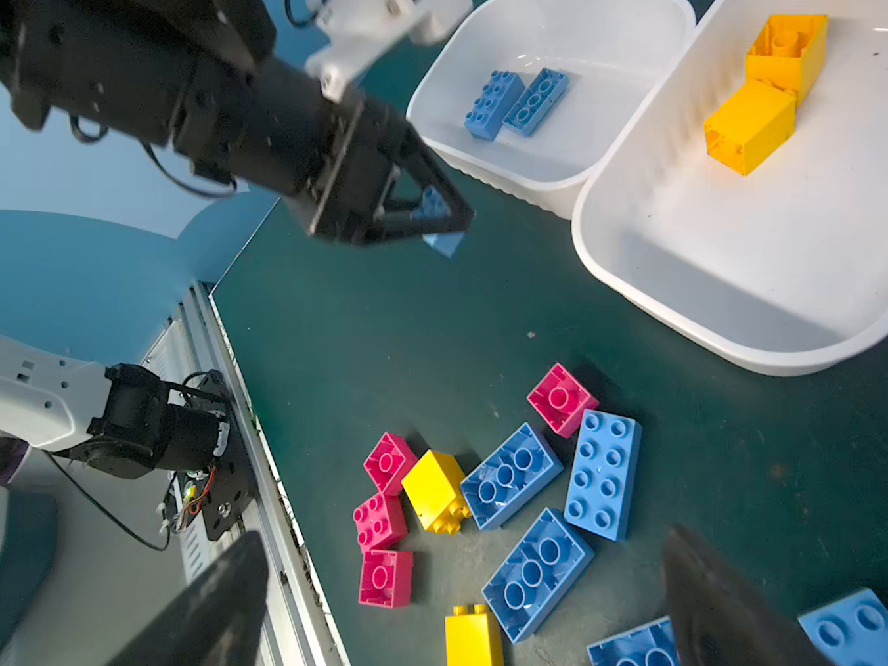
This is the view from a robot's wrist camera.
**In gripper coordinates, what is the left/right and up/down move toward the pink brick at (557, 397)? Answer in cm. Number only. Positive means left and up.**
[-7.3, -10.2]

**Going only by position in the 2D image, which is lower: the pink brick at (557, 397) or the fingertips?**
the fingertips

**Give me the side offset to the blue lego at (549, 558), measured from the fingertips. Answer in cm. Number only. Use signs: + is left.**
-5.8

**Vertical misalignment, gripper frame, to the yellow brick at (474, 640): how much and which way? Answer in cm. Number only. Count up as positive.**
-20.6

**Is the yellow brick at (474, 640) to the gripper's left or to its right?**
right

